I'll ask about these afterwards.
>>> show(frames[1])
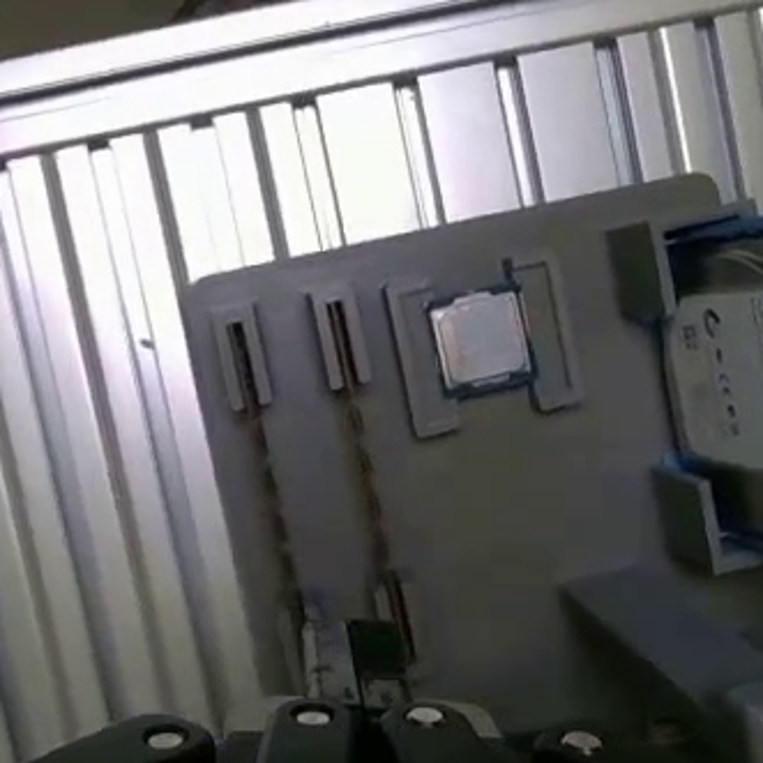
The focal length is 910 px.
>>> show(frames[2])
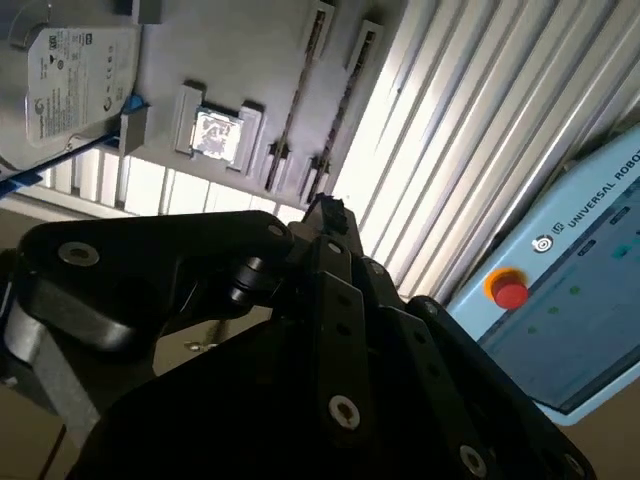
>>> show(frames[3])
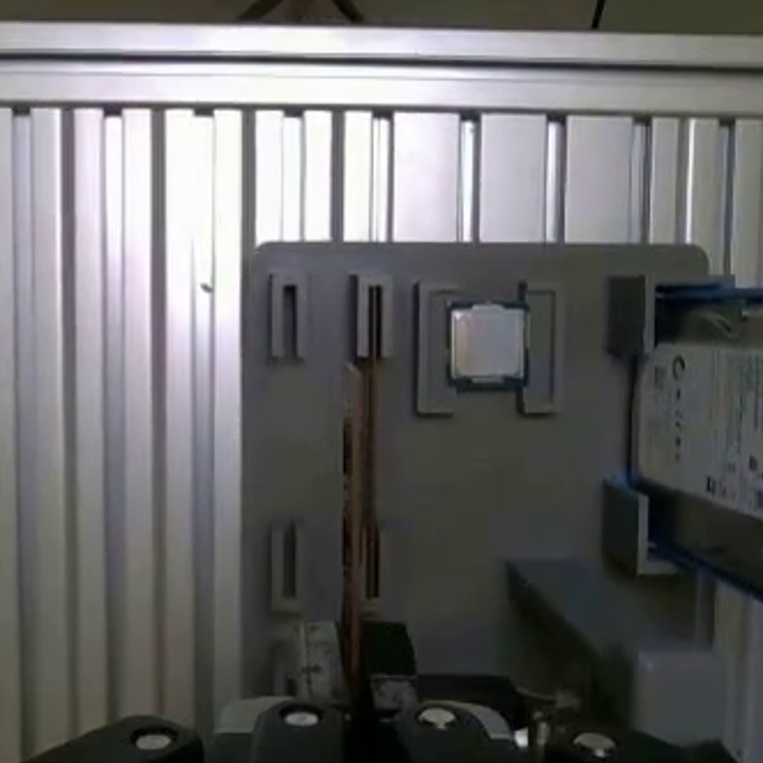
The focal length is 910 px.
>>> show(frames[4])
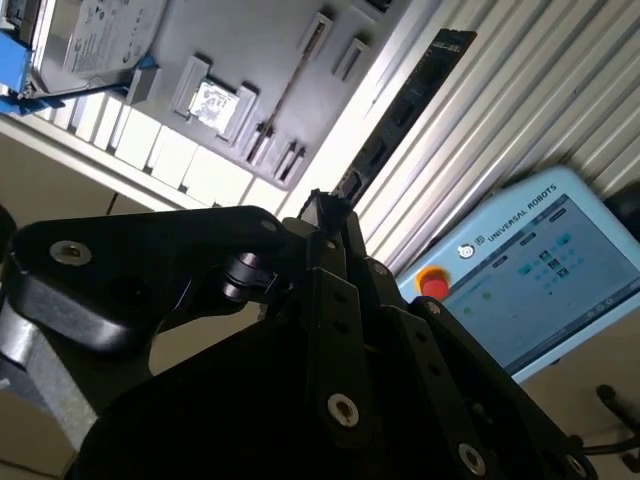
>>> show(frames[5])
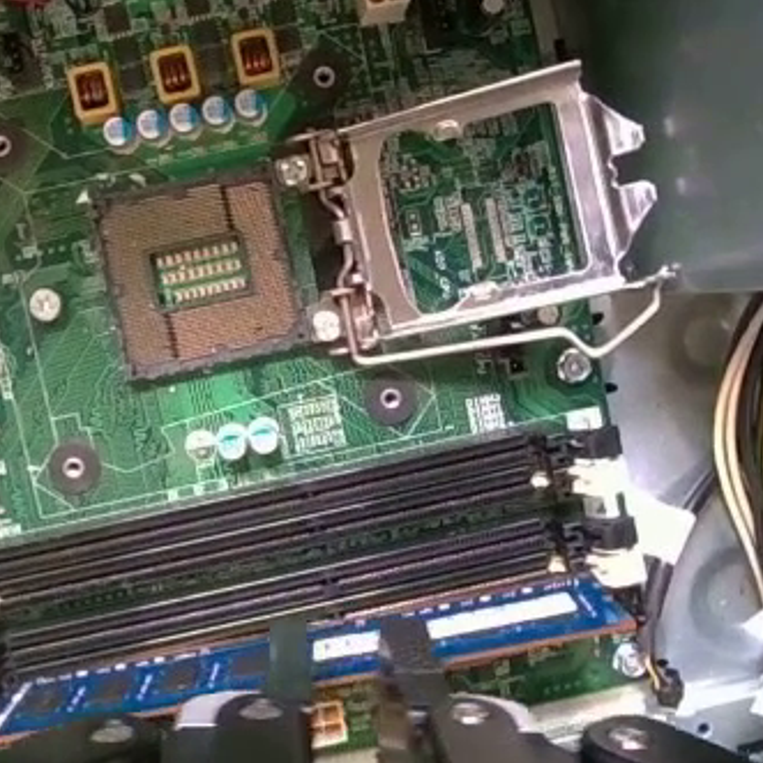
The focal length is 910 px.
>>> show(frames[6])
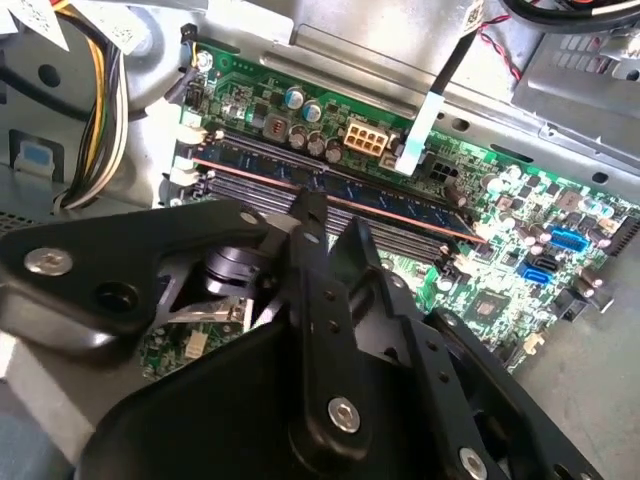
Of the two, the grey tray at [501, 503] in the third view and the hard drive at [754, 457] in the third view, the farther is the grey tray.
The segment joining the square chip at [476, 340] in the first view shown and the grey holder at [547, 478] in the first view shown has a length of 0.062 m.
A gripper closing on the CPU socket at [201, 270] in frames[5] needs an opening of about 0.041 m.
